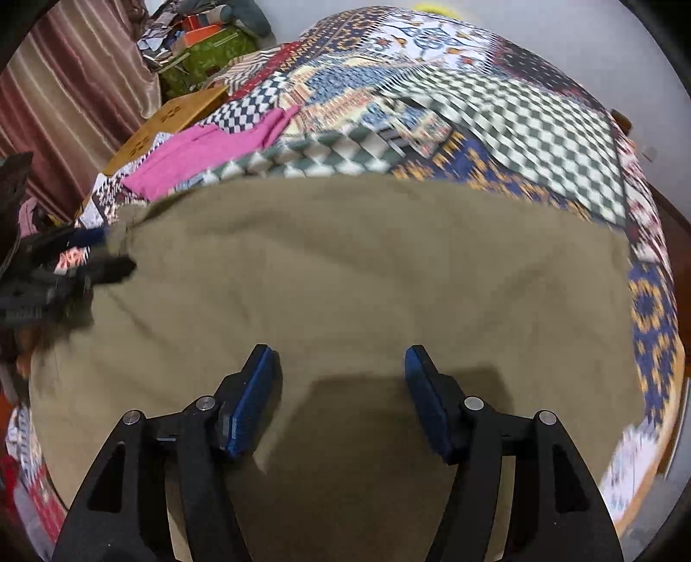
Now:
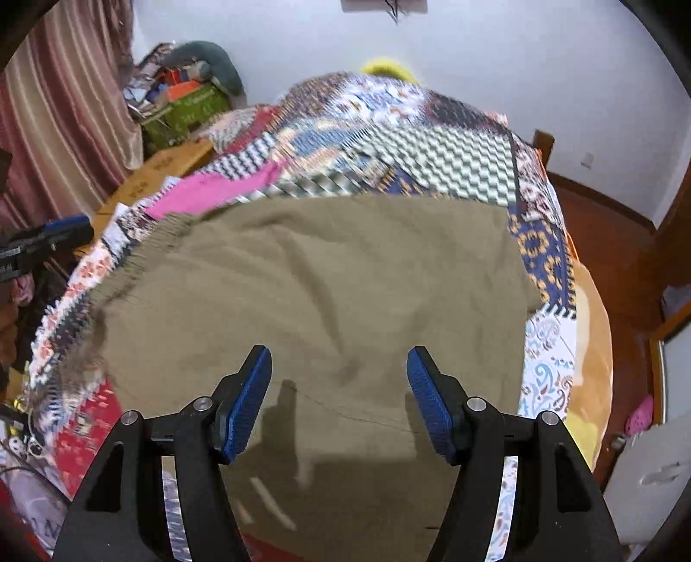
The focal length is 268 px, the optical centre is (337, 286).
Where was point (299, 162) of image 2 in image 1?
[312, 111]
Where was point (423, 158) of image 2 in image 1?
[500, 120]
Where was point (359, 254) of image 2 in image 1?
[389, 323]
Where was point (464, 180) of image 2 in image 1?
[557, 165]
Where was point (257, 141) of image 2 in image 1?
[266, 83]
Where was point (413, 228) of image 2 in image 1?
[501, 270]
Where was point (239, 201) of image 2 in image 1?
[203, 181]
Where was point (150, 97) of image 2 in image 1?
[167, 45]
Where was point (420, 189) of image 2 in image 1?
[499, 170]
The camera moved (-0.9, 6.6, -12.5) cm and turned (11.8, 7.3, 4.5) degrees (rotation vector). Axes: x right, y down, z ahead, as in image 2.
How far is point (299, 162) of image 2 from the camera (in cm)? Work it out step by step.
Match in image 1: (312, 111)
Lens distortion: too large to triangulate
Depth by eye ≈ 38.0 cm
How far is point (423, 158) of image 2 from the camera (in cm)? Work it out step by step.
Match in image 1: (500, 120)
Lens distortion: too large to triangulate
Depth by eye ≈ 37.9 cm
